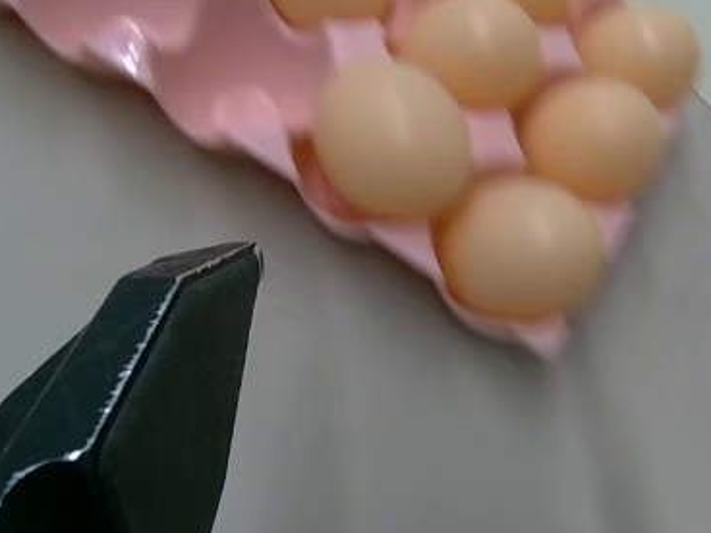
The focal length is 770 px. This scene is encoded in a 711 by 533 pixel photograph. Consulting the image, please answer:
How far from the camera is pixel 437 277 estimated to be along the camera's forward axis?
0.655 feet

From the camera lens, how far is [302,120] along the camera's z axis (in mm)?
211

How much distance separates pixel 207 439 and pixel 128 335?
0.017 metres

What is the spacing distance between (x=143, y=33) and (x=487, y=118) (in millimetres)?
96

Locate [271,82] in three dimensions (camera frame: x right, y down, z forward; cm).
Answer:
(-2.4, -5.3, 22.2)

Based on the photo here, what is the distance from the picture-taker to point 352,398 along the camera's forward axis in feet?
0.667

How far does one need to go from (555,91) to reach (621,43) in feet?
0.116

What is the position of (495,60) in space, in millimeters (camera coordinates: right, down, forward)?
(40, -59, 213)

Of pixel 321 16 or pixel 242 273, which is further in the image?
pixel 321 16

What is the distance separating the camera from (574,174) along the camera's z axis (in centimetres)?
21.2

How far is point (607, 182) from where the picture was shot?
0.697 feet

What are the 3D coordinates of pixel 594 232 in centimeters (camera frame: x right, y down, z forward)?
(6.4, -0.9, 19.8)

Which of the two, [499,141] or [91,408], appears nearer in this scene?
[91,408]

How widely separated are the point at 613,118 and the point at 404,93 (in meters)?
0.063

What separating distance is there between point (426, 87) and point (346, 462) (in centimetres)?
9.9

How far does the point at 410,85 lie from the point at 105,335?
0.145 m

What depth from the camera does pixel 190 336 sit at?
0.076m

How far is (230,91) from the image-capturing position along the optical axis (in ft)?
0.719

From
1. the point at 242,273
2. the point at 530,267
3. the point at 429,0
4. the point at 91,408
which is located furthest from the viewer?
the point at 429,0

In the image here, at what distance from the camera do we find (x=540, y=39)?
22.2cm

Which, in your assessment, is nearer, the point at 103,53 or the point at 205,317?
the point at 205,317

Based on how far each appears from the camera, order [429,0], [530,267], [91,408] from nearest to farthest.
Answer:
1. [91,408]
2. [530,267]
3. [429,0]

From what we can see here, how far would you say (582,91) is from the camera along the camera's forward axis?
0.218m
